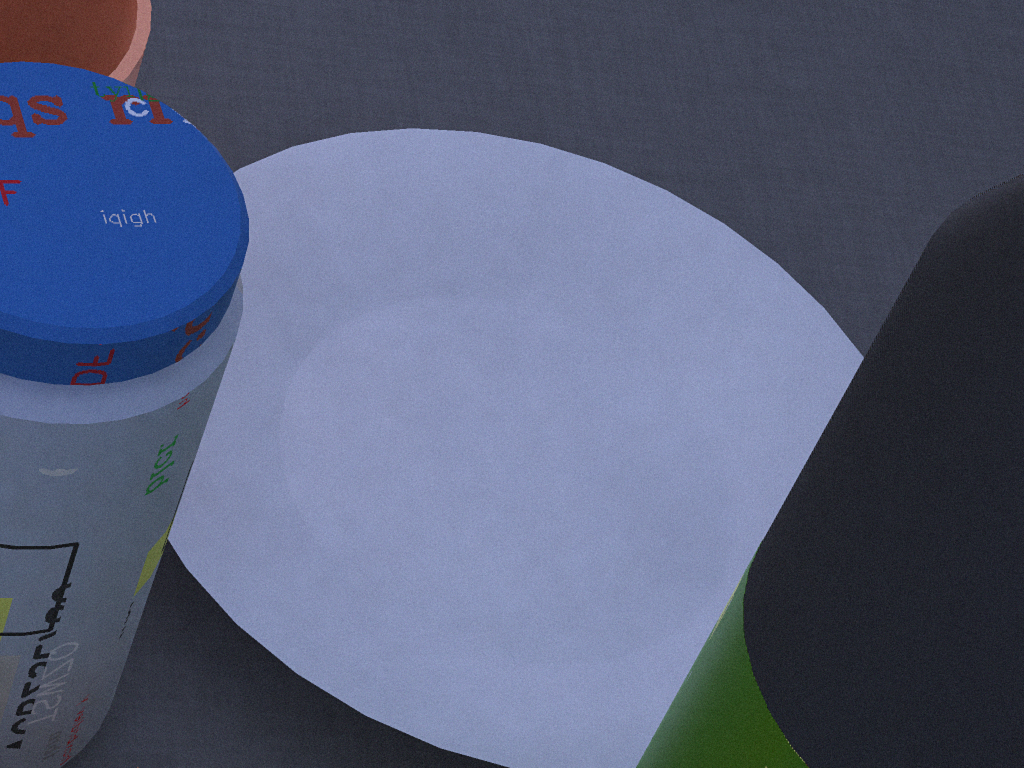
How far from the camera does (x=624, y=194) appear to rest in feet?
2.649

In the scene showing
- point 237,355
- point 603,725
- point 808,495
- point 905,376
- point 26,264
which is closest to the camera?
point 905,376

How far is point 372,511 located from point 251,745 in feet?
0.241

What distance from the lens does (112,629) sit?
0.625m

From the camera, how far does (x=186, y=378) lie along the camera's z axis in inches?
22.58

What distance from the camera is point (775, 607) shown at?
0.521 metres

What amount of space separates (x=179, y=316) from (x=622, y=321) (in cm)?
25.1

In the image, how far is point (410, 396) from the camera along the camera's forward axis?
75.9cm

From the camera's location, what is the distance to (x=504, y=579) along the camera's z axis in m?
0.729

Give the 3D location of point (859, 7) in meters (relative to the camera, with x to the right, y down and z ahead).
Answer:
(0.102, -0.110, 0.922)

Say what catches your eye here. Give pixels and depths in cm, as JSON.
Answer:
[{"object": "plate", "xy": [498, 437], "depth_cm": 75.8}]

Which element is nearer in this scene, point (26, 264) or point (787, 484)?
point (26, 264)

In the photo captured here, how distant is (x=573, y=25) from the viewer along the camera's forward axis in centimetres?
87.7

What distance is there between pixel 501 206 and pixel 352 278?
0.156 ft

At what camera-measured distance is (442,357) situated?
771 mm

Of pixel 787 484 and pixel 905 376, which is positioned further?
pixel 787 484

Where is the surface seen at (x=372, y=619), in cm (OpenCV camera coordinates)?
(-3.1, 5.3, 70.5)

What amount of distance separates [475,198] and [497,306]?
2.9cm
